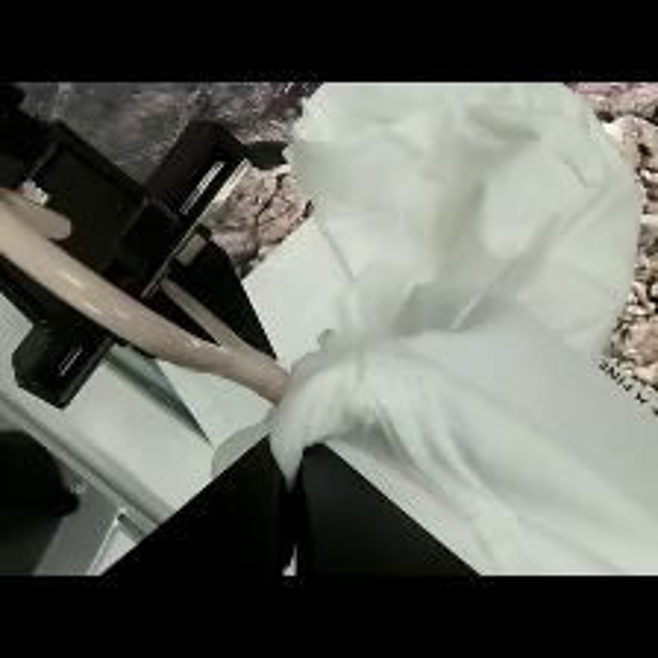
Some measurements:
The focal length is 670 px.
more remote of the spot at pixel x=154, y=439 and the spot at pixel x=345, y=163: the spot at pixel x=154, y=439
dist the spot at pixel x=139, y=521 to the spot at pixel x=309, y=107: 34.2 cm
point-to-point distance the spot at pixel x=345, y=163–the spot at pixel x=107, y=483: 32.0 cm
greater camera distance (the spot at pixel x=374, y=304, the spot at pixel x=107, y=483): the spot at pixel x=107, y=483
